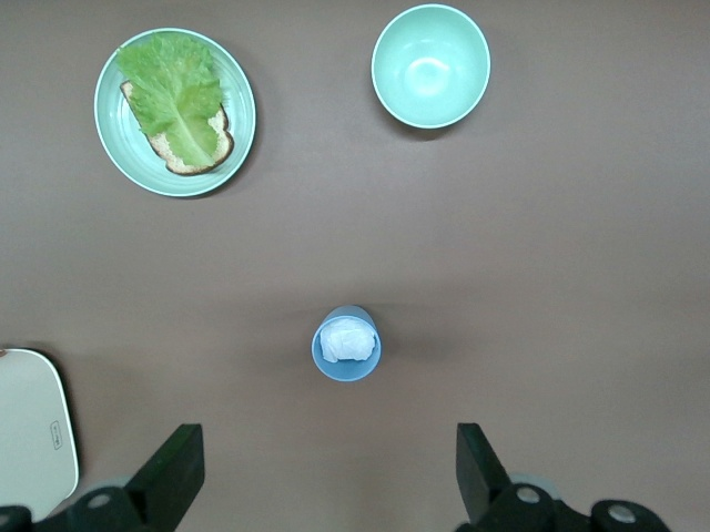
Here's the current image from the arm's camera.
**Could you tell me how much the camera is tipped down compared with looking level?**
about 81°

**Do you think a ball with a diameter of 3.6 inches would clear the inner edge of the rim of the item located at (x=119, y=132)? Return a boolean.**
true

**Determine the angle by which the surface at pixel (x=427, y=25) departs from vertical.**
about 48°

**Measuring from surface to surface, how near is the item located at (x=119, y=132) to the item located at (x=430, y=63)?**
about 5.8 inches

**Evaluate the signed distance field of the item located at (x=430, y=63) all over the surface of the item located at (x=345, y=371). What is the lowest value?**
about 9.0 inches

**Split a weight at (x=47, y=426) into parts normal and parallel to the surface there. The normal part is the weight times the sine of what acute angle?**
about 1°

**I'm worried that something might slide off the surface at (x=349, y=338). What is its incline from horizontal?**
about 14°

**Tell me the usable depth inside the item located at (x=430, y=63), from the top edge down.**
about 1.5 inches

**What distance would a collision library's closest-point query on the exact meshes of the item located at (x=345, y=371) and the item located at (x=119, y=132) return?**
about 8.3 inches

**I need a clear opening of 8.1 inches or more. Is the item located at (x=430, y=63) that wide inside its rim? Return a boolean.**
false

